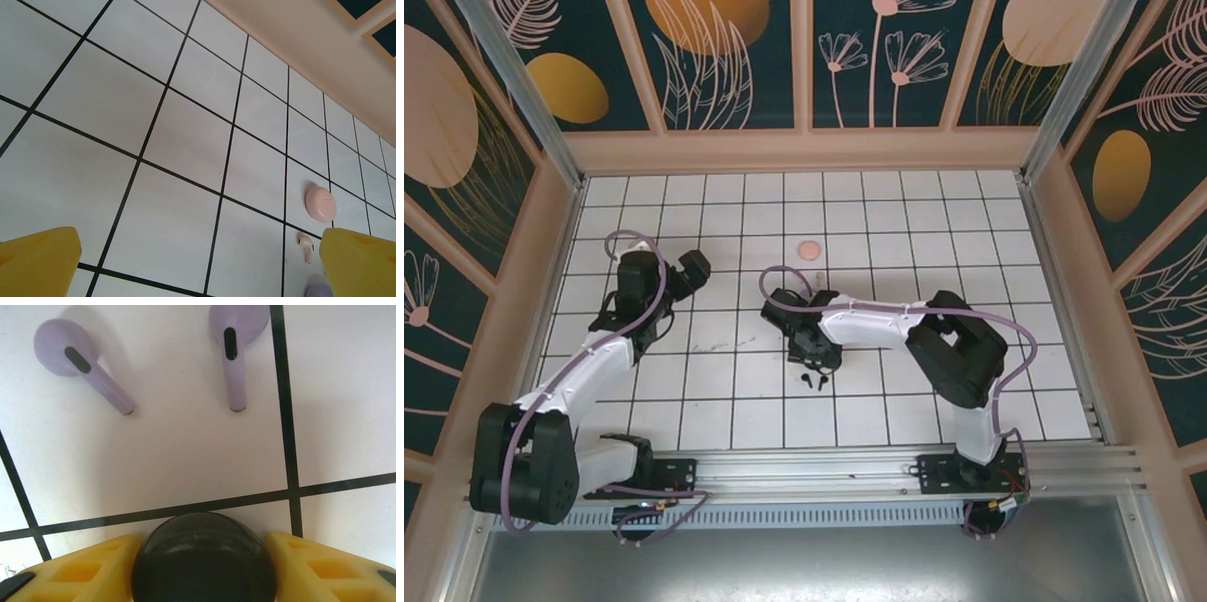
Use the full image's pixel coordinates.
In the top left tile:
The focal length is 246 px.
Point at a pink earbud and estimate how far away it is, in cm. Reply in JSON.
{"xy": [304, 246], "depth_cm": 30.6}
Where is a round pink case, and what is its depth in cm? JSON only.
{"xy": [320, 203], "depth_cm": 33.3}
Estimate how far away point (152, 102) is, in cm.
27.0
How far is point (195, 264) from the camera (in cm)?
22.9
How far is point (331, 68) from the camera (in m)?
0.479
